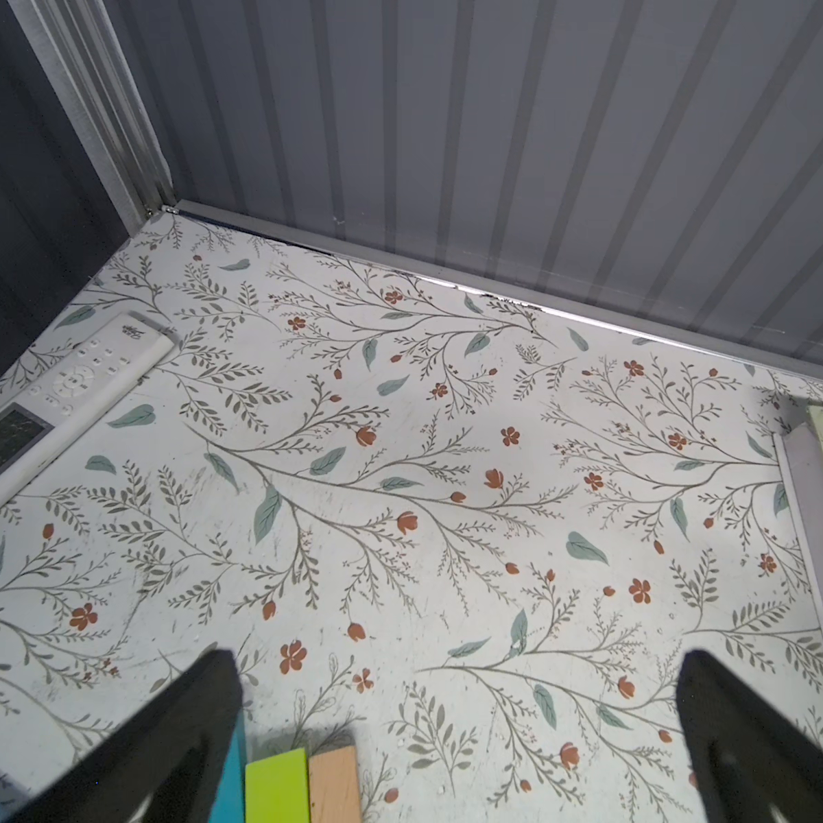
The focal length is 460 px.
Which side would I find the green block on relative to my fingers, left or right? Return JSON.
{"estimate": "left"}
How far forward along the approach axis does the green block sit relative to the gripper's fingertips in cm? Return JSON.
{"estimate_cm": 7.2}
